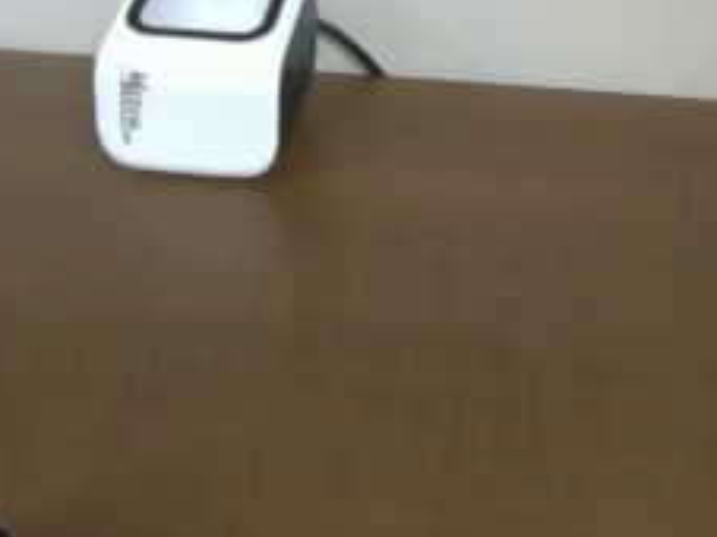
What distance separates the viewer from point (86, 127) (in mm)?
574

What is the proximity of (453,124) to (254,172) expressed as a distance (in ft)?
0.404

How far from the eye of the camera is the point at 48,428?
1.214 feet

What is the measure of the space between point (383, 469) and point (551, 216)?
0.185m

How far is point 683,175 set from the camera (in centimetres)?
52.2

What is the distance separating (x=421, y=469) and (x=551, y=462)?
0.143 ft

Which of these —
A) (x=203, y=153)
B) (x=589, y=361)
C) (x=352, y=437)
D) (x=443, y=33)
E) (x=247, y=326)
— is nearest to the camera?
(x=352, y=437)

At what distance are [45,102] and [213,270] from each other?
206mm

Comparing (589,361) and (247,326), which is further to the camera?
(247,326)

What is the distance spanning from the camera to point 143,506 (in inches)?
13.32

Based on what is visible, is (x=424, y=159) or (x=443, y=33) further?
(x=443, y=33)

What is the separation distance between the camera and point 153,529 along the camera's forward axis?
0.330 metres

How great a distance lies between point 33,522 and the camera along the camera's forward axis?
33.4cm

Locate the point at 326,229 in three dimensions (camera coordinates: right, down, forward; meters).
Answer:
(-0.012, -0.019, 0.479)

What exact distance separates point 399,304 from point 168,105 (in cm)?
16.0

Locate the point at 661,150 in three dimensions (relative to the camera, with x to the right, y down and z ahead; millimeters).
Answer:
(167, -65, 544)

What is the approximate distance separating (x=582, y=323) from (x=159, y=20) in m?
0.259

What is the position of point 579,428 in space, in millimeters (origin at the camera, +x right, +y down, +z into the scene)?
(79, 56, 360)

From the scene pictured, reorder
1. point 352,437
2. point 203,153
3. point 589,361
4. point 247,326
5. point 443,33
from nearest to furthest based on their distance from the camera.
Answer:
point 352,437 < point 589,361 < point 247,326 < point 203,153 < point 443,33

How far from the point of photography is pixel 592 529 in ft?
1.051

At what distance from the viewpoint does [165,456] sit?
14.06 inches

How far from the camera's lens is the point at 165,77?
19.54 inches
